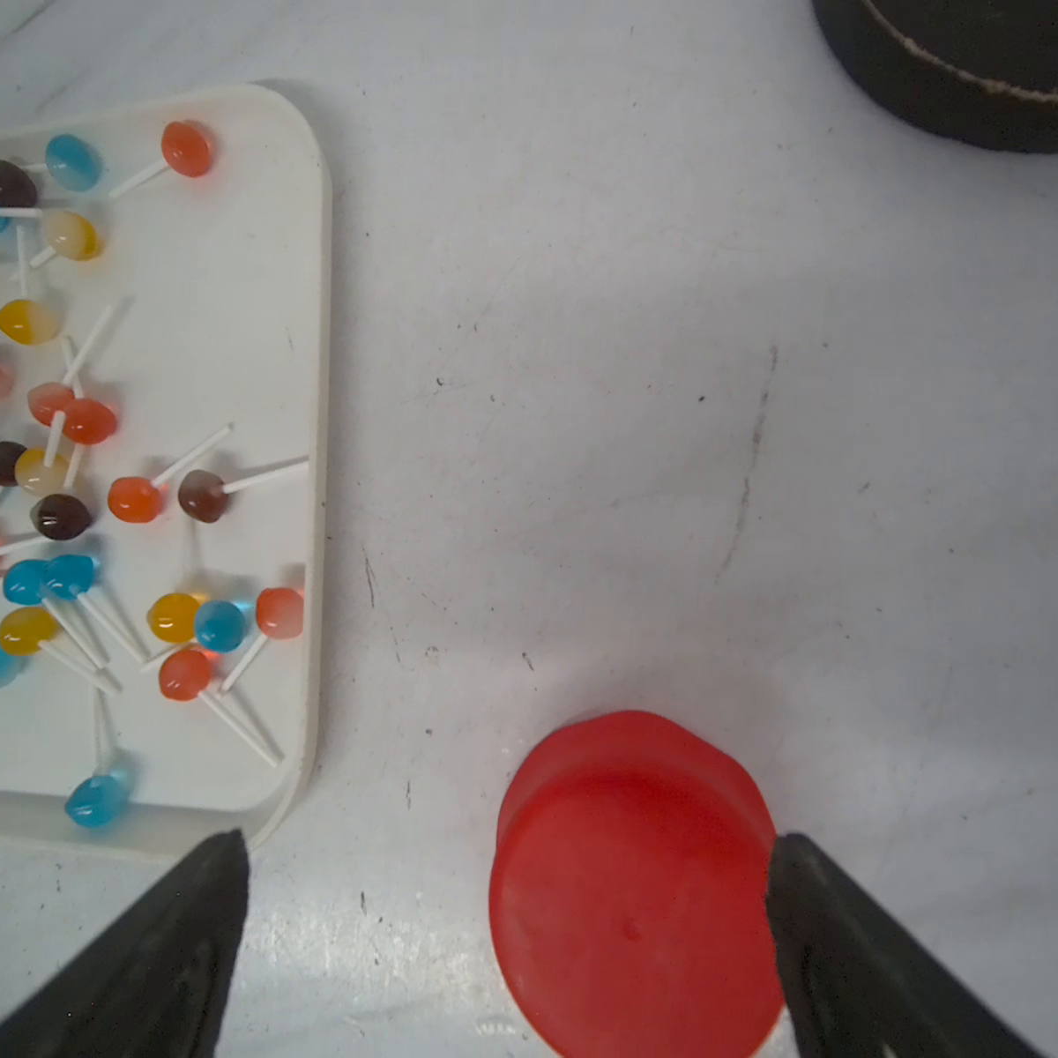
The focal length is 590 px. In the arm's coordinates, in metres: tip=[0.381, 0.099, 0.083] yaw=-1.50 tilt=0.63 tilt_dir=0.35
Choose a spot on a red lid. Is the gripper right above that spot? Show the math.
Red lid: pixel (637, 831)
Where the gripper would land: (542, 799)
Offset right in the image ~ 0.021 m
Offset up in the image ~ -0.004 m
Image right, in the arm's axes = (cos(yaw), sin(yaw)) = (cos(-1.50), sin(-1.50)) = (0.071, -0.997)
Image up, in the arm's axes = (-sin(yaw), cos(yaw)) = (0.997, 0.071)
Move = offset right * image right + offset up * image up = 0.021 * (0.071, -0.997) + (-0.004) * (0.997, 0.071) = (-0.002, -0.021) m
Target = tip + move = (0.381, 0.099) + (-0.002, -0.021) = (0.379, 0.078) m
Distance to move = sqrt((-0.002)**2 + (-0.021)**2) = 0.021 m
Lined up (within 0.02 m)? 0.021 >= 0.02, so no
